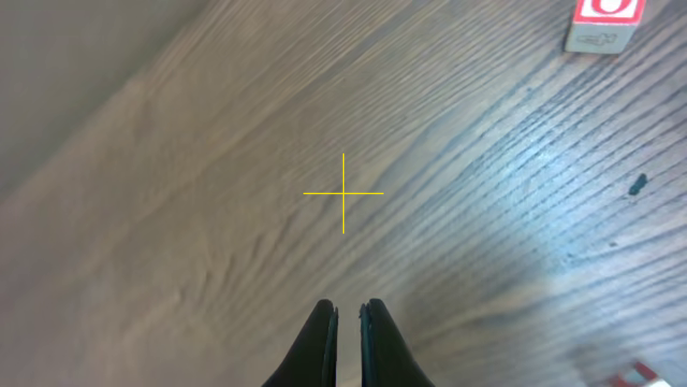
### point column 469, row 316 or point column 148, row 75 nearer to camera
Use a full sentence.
Depth-wise, of point column 469, row 316 and point column 148, row 75, the nearer is point column 469, row 316.

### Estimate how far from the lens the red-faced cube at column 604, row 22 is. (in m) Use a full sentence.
The distance between the lens and the red-faced cube at column 604, row 22 is 0.185 metres.

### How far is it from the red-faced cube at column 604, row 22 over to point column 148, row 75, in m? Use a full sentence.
The vector from the red-faced cube at column 604, row 22 to point column 148, row 75 has a length of 0.414 metres.

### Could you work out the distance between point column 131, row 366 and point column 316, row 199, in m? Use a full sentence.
The real-world distance between point column 131, row 366 and point column 316, row 199 is approximately 0.245 metres.

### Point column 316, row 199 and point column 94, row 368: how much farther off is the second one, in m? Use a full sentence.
Point column 94, row 368 is farther from the camera than point column 316, row 199 by 0.073 metres.

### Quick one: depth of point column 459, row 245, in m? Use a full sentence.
The estimated depth of point column 459, row 245 from the camera is 0.224 metres.

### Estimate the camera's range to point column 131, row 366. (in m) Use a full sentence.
The camera is separated from point column 131, row 366 by 0.327 metres.

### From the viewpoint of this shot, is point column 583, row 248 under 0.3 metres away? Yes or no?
yes

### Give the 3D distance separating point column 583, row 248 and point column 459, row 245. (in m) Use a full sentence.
From point column 583, row 248 to point column 459, row 245 it is 0.068 metres.

